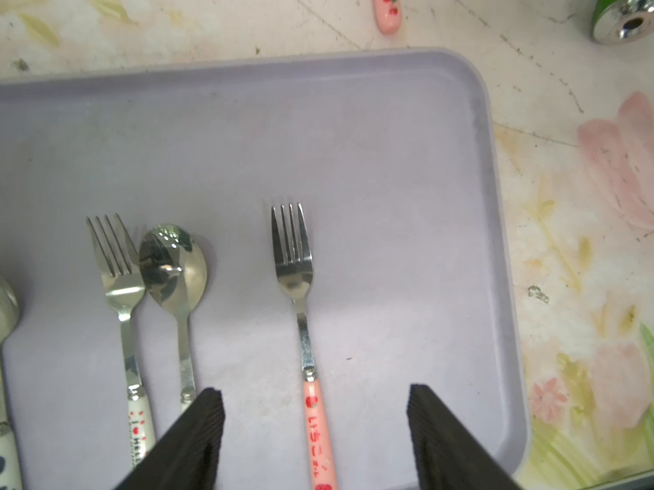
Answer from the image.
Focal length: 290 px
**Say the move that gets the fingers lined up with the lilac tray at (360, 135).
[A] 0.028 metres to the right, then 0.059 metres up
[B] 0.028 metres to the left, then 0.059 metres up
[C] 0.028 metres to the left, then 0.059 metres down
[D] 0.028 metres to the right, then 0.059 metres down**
A

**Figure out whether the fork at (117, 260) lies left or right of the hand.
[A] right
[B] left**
B

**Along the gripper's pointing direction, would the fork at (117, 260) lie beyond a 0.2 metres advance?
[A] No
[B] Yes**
A

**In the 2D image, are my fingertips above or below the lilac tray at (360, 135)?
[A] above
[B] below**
B

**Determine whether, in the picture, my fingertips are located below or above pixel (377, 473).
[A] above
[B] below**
A

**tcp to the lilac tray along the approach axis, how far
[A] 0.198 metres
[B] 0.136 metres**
B

